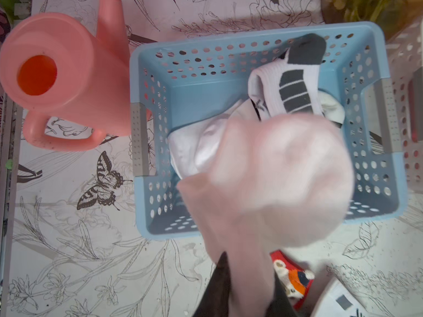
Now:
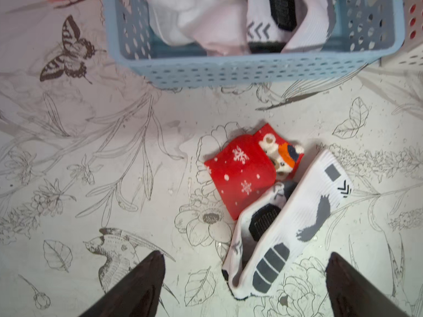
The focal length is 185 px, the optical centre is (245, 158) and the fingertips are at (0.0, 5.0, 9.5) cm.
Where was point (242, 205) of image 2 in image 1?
out of view
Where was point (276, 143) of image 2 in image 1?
[286, 268]
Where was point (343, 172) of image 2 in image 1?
[355, 301]
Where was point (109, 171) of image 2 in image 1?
[131, 291]
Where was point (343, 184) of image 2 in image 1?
[356, 313]
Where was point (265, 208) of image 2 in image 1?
out of view
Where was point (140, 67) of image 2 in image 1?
[162, 239]
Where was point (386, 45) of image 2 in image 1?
[390, 210]
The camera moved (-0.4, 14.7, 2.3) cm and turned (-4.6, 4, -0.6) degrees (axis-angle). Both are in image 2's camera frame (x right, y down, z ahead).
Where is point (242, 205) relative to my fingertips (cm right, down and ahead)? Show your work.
In image 1: out of view, so can't triangulate
Depth by eye ≈ 23.5 cm
Right of the camera ≈ -0.5 cm
Down from the camera ≈ 5.7 cm
Offset = (right, down, depth) − fingertips = (-0.5, 5.7, 23.5) − (0.0, 5.0, 9.5) = (-0.5, 0.7, 14.0) cm
Would closing now pinch that exact spot? no
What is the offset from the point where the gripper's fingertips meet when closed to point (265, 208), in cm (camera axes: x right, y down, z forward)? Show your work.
In image 1: out of view, so can't triangulate
Depth by eye ≈ 22.7 cm
Right of the camera ≈ 2.4 cm
Down from the camera ≈ 5.8 cm
Offset = (right, down, depth) − fingertips = (2.4, 5.8, 22.7) − (0.0, 5.0, 9.5) = (2.4, 0.8, 13.2) cm
Would closing now pinch that exact spot? no
